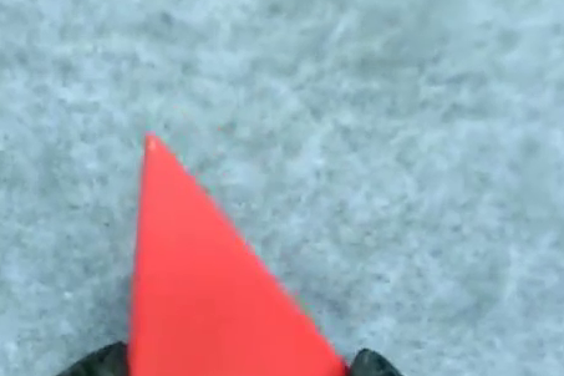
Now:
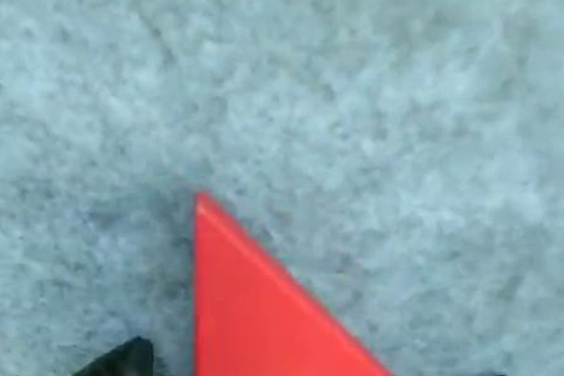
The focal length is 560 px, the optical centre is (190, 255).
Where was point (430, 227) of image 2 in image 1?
out of view
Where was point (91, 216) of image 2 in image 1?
out of view
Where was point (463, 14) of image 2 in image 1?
out of view
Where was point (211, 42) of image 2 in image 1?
out of view
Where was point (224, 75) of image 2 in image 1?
out of view
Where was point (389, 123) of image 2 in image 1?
out of view
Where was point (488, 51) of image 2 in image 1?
out of view
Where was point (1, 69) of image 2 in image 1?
out of view
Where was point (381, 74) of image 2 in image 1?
out of view
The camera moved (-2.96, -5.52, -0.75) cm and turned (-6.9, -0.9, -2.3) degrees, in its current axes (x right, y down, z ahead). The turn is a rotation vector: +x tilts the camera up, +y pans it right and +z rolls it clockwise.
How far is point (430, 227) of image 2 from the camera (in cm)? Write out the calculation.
Match in image 1: out of view, so can't triangulate
Depth by eye ≈ 10.1 cm
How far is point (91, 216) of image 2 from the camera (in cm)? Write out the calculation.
Match in image 1: out of view, so can't triangulate
Depth by eye ≈ 10.3 cm
